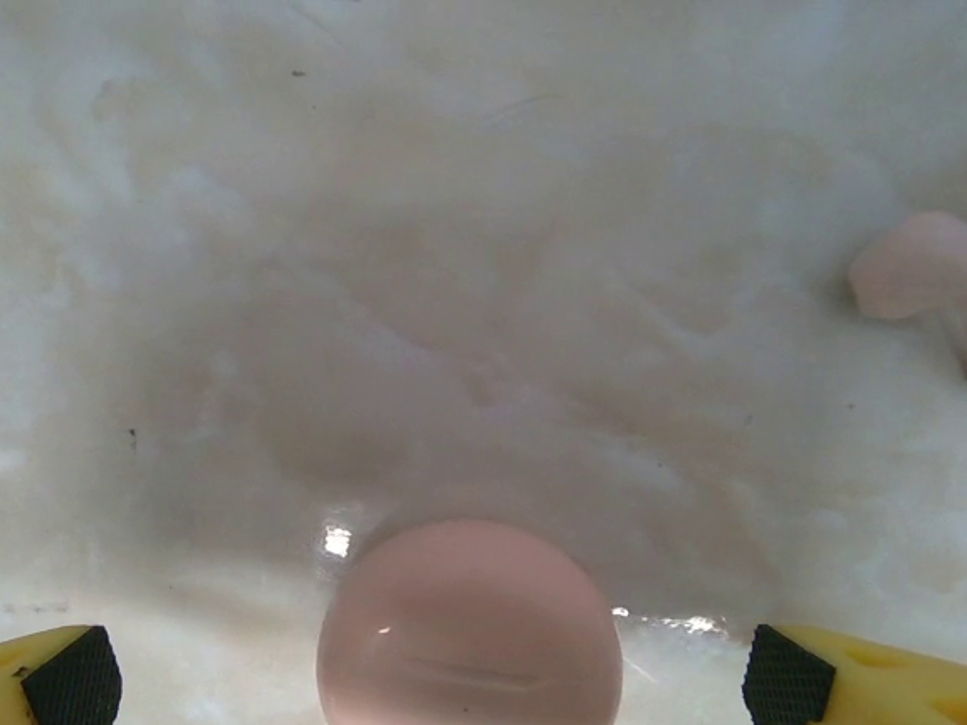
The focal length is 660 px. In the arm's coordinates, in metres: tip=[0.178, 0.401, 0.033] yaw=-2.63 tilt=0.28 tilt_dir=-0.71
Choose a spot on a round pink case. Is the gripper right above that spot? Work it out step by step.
Round pink case: at (467, 660)
Going straight down, the gripper lands at: (443, 605)
Error right in the picture ≈ 0.003 m
Error up in the picture ≈ -0.009 m
Picture right, in the arm's axes = (cos(yaw), sin(yaw)) = (cos(-2.63), sin(-2.63)) = (-0.872, -0.490)
Picture up, in the arm's axes = (-sin(yaw), cos(yaw)) = (0.490, -0.872)
Move = error right * picture right + error up * picture up = 0.003 * (-0.872, -0.490) + (-0.009) * (0.490, -0.872) = (-0.007, 0.006) m
Target = tip + move = (0.178, 0.401) + (-0.007, 0.006) = (0.171, 0.407) m
Length of the move = sqrt((-0.007)^2 + 0.006^2) = 0.009 m
Lined up (within 0.02 m)? 0.009 < 0.02, so yes
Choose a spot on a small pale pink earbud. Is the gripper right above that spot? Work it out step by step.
Small pale pink earbud: at (909, 267)
Going straight down, the gripper lands at: (443, 605)
Error right in the picture ≈ 0.069 m
Error up in the picture ≈ 0.054 m
Picture right, in the arm's axes = (cos(yaw), sin(yaw)) = (cos(-2.63), sin(-2.63)) = (-0.872, -0.490)
Picture up, in the arm's axes = (-sin(yaw), cos(yaw)) = (0.490, -0.872)
Move = error right * picture right + error up * picture up = 0.069 * (-0.872, -0.490) + 0.054 * (0.490, -0.872) = (-0.034, -0.081) m
Target = tip + move = (0.178, 0.401) + (-0.034, -0.081) = (0.144, 0.320) m
Length of the move = sqrt((-0.034)^2 + (-0.081)^2) = 0.088 m
Lined up (within 0.02 m)? 0.088 >= 0.02, so no
